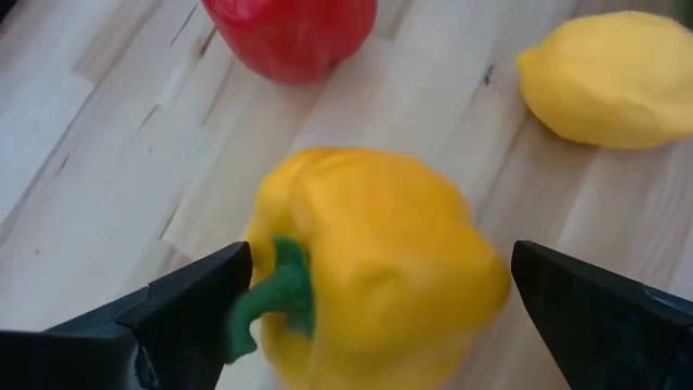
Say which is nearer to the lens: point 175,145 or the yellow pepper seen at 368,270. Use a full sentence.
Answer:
Point 175,145 and the yellow pepper seen at 368,270 differ in depth, and the closer of them is the yellow pepper seen at 368,270.
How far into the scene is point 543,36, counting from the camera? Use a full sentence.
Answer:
As far as I can tell, point 543,36 is 6.8in from the camera.
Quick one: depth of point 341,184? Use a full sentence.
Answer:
The scene depth at point 341,184 is 3.8in.
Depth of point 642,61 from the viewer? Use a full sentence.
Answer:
In camera coordinates, point 642,61 has a depth of 4.7in.
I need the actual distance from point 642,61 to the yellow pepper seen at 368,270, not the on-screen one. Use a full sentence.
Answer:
In the real scene, point 642,61 and the yellow pepper seen at 368,270 are separated by 4.8in, point to point.
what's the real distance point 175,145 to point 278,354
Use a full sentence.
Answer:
In the real scene, point 175,145 and point 278,354 are separated by 5.4in, point to point.
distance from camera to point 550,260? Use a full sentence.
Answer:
The depth of point 550,260 is 3.5in.
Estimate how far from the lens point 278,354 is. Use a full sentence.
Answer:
Point 278,354 is at a depth of 4.1in.
